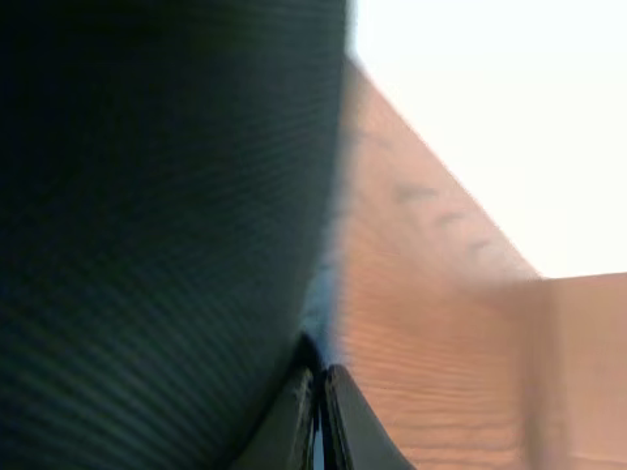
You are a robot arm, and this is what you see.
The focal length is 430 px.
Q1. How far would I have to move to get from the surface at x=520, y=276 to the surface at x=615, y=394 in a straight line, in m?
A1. They're about 0.380 m apart.

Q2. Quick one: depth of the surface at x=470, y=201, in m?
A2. It's 0.585 m away.

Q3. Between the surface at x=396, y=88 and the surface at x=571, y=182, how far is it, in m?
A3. Close to 0.303 m.

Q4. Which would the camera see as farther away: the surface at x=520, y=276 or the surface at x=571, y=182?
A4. That would be the surface at x=520, y=276.

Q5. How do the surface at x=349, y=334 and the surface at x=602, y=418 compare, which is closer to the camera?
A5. Should be the surface at x=349, y=334.

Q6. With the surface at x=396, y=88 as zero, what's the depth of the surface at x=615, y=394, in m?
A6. About 0.543 m further away.

